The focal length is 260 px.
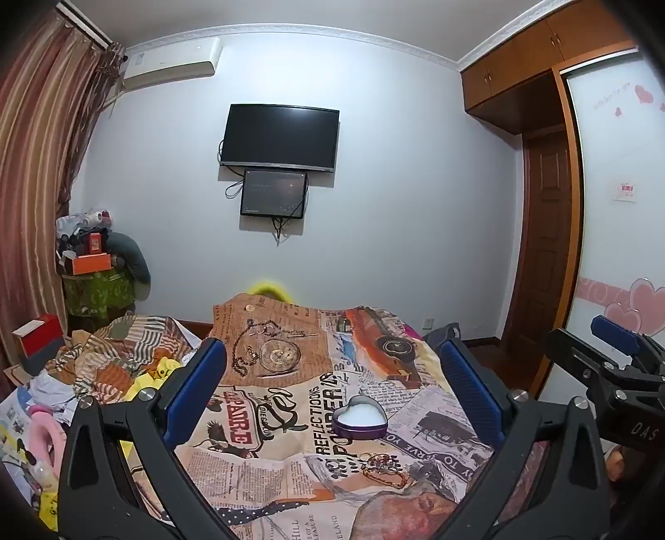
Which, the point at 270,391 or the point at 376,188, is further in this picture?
the point at 376,188

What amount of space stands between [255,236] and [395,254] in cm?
94.8

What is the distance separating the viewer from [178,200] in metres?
1.438

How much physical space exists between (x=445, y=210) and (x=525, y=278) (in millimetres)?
967

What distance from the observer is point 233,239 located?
1550 mm

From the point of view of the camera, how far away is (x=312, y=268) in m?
1.670

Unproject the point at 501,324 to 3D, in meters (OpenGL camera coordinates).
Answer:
(1.597, -0.539, -2.001)

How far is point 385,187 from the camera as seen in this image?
5.409 feet

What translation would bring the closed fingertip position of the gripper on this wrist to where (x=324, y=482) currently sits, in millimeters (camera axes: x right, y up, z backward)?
(-11, -259, -128)

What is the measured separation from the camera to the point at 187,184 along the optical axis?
1431 mm

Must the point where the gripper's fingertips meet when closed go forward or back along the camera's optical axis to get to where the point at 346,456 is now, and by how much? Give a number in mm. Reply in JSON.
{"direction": "forward", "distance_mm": 189}

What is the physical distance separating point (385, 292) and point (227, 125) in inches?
61.54

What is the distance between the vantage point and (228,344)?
735 millimetres

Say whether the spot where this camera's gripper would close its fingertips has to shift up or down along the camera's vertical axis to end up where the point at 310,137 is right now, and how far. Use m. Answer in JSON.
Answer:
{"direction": "up", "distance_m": 0.849}

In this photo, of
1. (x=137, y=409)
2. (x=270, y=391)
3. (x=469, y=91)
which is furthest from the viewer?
(x=469, y=91)

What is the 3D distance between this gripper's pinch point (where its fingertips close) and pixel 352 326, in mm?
898

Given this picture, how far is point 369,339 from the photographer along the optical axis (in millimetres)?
931

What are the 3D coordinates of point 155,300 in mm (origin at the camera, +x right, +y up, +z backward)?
(-1280, -236, -1510)

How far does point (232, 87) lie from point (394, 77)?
1.194 metres

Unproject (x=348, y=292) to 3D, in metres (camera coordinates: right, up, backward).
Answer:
(0.108, -0.166, -1.740)

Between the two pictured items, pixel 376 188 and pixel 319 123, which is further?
pixel 376 188

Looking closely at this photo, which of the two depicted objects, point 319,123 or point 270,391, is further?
point 319,123

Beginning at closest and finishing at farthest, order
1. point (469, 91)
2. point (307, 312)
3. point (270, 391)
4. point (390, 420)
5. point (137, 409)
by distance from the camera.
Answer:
point (137, 409)
point (390, 420)
point (270, 391)
point (307, 312)
point (469, 91)

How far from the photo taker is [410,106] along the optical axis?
1.567 meters

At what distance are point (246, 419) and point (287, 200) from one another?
1.309 meters

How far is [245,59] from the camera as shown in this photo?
1316mm

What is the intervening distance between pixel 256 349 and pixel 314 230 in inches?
40.41
